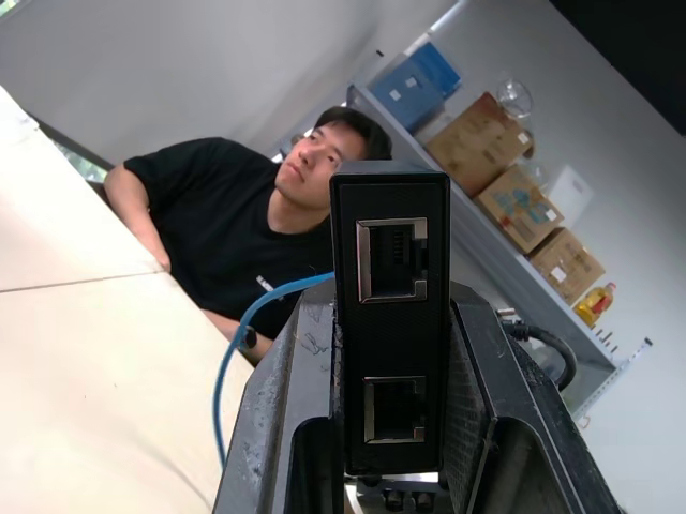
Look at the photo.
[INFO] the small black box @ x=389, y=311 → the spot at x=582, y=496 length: 38 millimeters
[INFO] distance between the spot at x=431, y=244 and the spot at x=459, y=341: 17 millimeters
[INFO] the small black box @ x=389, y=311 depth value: 76 millimeters
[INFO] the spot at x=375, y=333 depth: 76 millimeters
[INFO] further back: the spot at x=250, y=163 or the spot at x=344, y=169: The spot at x=250, y=163
